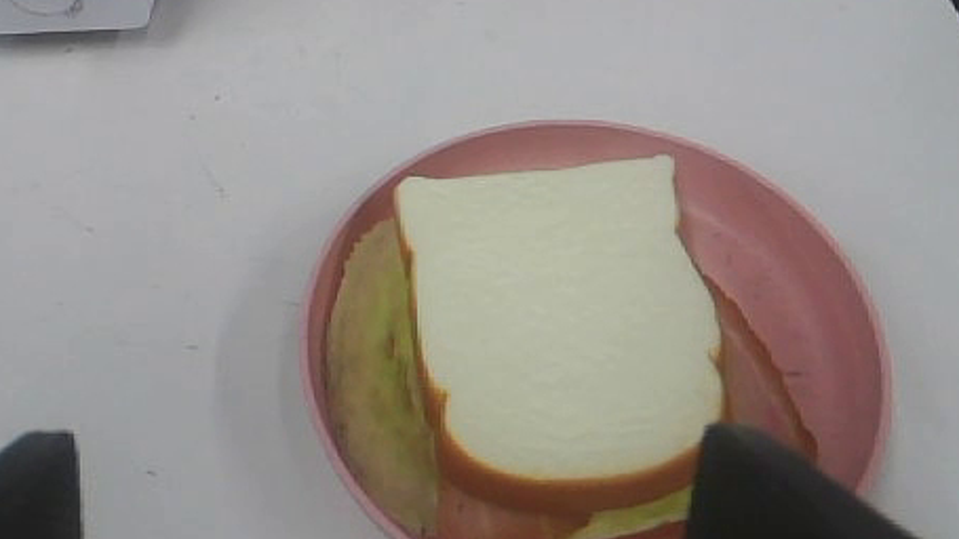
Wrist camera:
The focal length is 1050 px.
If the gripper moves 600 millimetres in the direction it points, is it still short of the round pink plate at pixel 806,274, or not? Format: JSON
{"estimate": false}
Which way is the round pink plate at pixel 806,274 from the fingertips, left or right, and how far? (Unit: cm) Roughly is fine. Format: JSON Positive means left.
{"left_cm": -17}
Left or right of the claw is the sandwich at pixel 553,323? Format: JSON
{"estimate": "right"}
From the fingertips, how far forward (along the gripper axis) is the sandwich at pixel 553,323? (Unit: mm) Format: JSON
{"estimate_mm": 221}
